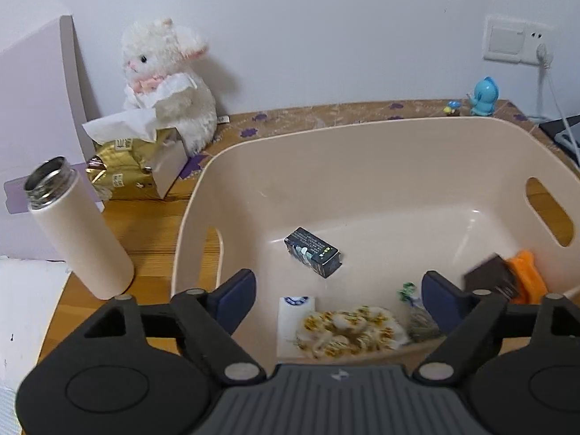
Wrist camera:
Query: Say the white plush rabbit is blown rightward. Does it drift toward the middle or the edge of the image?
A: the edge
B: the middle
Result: B: the middle
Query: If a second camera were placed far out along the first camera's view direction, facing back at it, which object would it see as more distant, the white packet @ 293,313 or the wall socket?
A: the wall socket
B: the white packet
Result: B: the white packet
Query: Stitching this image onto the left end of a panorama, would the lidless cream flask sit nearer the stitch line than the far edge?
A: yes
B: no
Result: B: no
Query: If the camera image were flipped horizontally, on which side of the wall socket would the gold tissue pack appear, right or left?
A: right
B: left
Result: A: right
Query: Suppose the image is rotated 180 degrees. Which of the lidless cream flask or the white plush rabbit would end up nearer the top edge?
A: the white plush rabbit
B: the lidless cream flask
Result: B: the lidless cream flask
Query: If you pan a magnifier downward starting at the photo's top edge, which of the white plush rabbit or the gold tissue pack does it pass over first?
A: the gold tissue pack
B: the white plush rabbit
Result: B: the white plush rabbit
